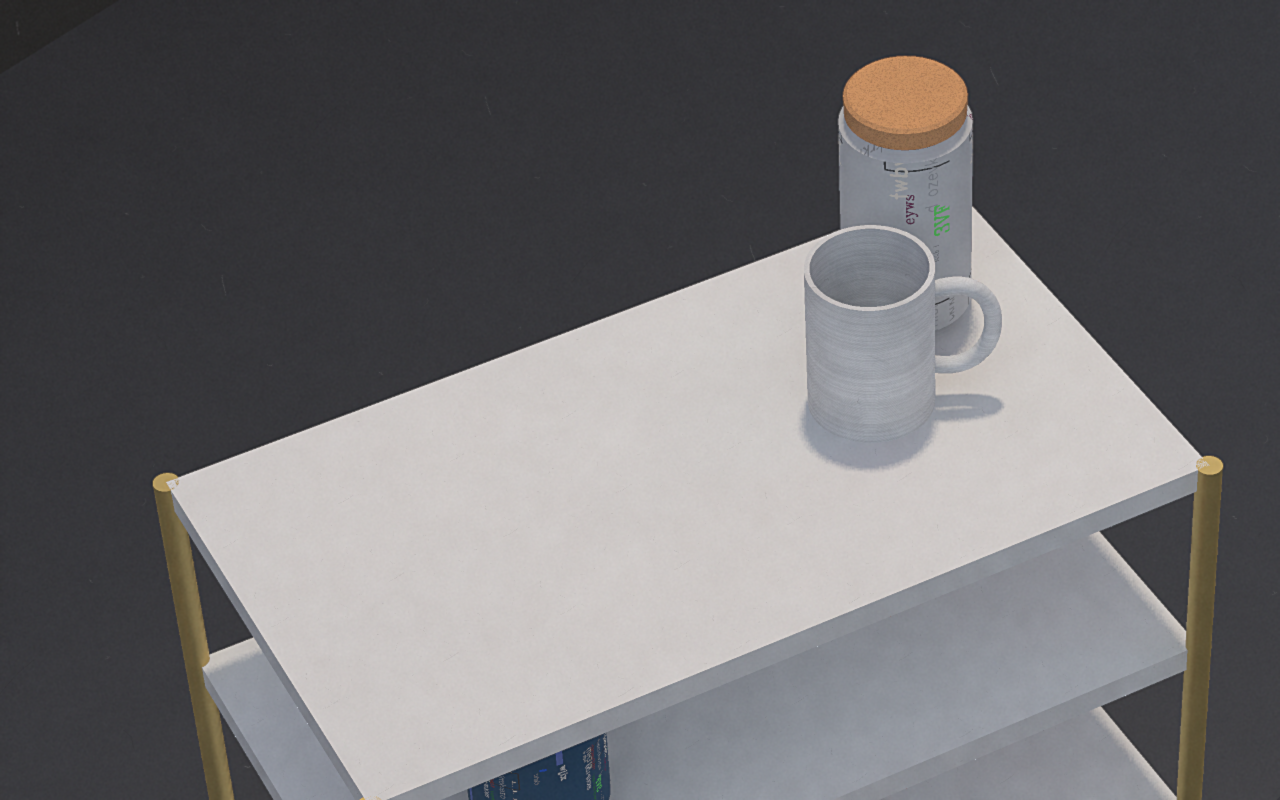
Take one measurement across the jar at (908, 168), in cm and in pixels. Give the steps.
Real size ≈ 7.2 cm
Opposite edges: (839, 168), (971, 168)
Apparent size = 971 − 839 = 132 px
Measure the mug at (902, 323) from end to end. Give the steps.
Real size ≈ 11.3 cm
Opposite edges: (900, 230), (906, 435)
Apparent size = √((906 − 900)² + (435 − 230)²) = 205 px
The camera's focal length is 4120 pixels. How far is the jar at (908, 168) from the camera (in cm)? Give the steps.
Distance = focal length × real size / apparent size = 4120 × 7.2 / 132 = 224.7 cm
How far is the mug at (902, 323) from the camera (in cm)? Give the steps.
Distance = focal length × real size / apparent size = 4120 × 11.3 / 205 = 227.1 cm
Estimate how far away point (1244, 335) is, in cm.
275.4
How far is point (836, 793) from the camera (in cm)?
226.2
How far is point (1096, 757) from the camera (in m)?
2.46
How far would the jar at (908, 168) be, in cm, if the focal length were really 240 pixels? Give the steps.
Distance = focal length × real size / apparent size = 240 × 7.2 / 132 = 13.1 cm
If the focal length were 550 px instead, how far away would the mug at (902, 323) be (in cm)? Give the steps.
Distance = focal length × real size / apparent size = 550 × 11.3 / 205 = 30.3 cm
